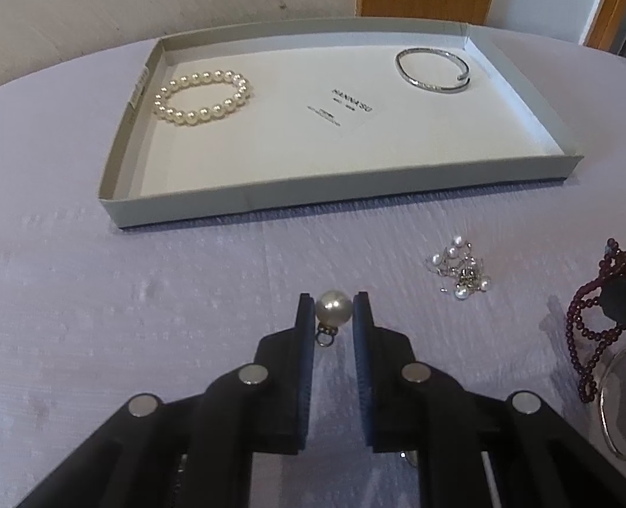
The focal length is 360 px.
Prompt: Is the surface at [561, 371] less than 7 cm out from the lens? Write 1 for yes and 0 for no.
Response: 0

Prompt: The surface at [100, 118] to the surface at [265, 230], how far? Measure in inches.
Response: About 7.3 in apart.

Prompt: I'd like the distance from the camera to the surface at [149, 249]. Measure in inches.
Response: Maybe 7.2 in.

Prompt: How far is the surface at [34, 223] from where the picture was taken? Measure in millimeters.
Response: Around 190 mm.

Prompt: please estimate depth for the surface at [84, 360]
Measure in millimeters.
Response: Approximately 150 mm.

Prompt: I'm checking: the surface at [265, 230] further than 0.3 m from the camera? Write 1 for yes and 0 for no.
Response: 0

